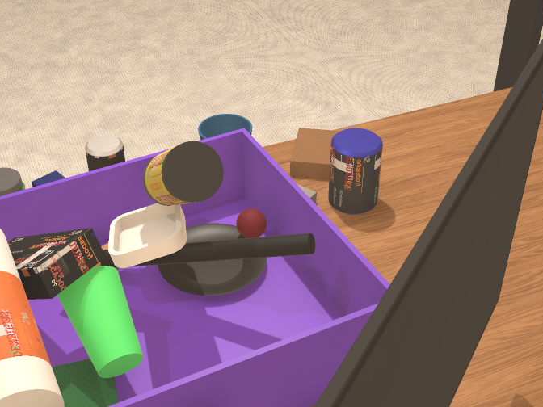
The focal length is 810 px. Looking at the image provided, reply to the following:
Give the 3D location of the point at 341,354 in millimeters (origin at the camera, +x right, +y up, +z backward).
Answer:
(77, -167, -901)

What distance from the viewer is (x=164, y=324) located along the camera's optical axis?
3.376 feet

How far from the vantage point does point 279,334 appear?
1.015 meters

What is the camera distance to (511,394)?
3.106 feet

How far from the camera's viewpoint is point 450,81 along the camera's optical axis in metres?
2.852

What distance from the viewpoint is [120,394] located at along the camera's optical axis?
939mm

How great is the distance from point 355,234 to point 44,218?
1.440 feet

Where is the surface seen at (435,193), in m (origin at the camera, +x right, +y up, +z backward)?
(0.251, 0.015, -1.255)

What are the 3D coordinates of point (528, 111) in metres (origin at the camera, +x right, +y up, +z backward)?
(0.215, 0.078, -0.691)

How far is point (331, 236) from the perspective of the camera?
1.002 m

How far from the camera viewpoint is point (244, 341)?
1.006 meters

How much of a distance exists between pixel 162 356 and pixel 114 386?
0.086 metres

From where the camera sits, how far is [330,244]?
3.316 ft

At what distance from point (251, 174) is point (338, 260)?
243mm

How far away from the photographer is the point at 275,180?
1.114 meters

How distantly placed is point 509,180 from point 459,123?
0.718m

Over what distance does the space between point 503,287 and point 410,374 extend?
1.877 feet
